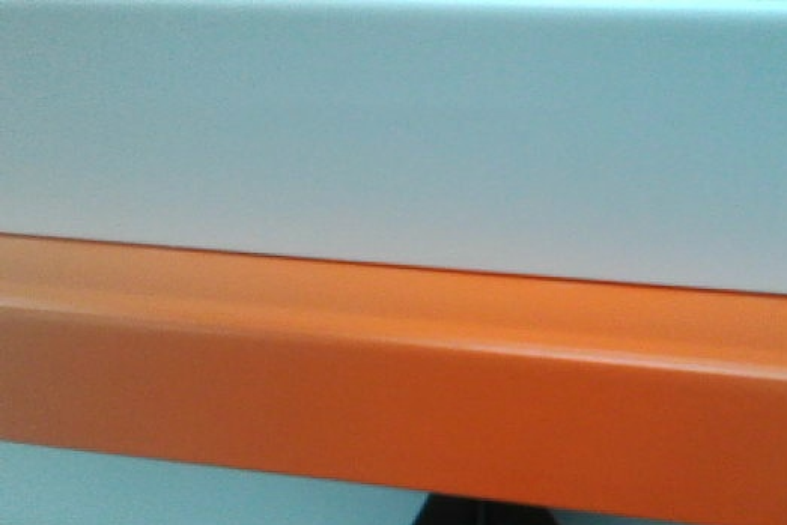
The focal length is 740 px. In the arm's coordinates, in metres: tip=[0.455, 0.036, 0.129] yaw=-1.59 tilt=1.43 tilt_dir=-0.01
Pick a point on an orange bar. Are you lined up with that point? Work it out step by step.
Orange bar: pixel (482, 393)
Spot straight below the gripper: (483, 522)
Error right in the image ≈ 0.000 m
Error up in the image ≈ -0.019 m, ignoring height (the point only appears above the landing spot because of the viewpoint)
Image right, in the arm's axes = (cos(yaw), sin(yaw)) = (cos(-1.59), sin(-1.59)) = (-0.019, -1.000)
Image up, in the arm's axes = (-sin(yaw), cos(yaw)) = (1.000, -0.019)
Move = error right * image right + error up * image up = 0.000 * (-0.019, -1.000) + (-0.019) * (1.000, -0.019) = (-0.019, 0.000) m
Goal = tip + move = (0.455, 0.036) + (-0.019, 0.000) = (0.436, 0.036) m
Distance to move = sqrt((-0.019)^2 + 0.000^2) = 0.019 m
Lined up (within 0.02 m)? 0.019 < 0.02, so yes
